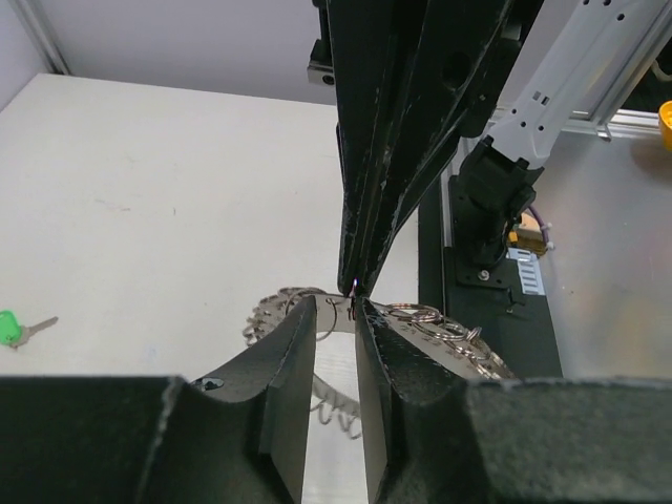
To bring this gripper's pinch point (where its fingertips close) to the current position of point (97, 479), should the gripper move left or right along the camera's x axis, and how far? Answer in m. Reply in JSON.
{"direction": "left", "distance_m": 0.016}

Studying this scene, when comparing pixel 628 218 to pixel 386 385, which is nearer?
pixel 386 385

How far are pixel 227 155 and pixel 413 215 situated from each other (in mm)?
306

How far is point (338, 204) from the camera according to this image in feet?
1.995

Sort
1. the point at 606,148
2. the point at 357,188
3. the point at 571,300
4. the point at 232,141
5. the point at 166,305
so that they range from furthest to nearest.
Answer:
the point at 606,148 → the point at 232,141 → the point at 571,300 → the point at 166,305 → the point at 357,188

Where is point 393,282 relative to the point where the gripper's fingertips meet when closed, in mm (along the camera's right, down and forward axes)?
(73, 15, 390)

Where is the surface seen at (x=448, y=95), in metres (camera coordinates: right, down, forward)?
(0.032, -0.048, 0.120)

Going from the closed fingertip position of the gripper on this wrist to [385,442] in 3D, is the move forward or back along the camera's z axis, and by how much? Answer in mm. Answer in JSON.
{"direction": "back", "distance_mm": 74}

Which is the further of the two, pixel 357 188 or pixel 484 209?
pixel 484 209

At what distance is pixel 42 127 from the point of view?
665mm

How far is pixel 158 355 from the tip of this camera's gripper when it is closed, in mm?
383

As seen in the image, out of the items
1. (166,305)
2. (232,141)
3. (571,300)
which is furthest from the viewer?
(232,141)

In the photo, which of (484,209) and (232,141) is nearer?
(484,209)

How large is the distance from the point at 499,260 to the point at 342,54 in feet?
1.593

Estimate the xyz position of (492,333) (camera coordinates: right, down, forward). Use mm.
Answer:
(189, 91, 501)

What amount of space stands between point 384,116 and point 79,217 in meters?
0.574

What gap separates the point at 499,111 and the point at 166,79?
2.095 ft

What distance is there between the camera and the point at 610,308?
53.4cm

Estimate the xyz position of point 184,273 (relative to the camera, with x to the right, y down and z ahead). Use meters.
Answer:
(-0.196, 0.019, 0.524)

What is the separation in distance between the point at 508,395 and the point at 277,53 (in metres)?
0.805

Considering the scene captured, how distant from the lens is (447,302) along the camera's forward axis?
0.524m

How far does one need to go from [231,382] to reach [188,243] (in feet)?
1.679

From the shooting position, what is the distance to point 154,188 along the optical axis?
1.979 feet

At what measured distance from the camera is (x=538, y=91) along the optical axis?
0.424m

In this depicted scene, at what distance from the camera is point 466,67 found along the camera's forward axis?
4.56 inches

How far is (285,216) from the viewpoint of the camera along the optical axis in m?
0.588

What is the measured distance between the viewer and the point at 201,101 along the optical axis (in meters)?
0.728
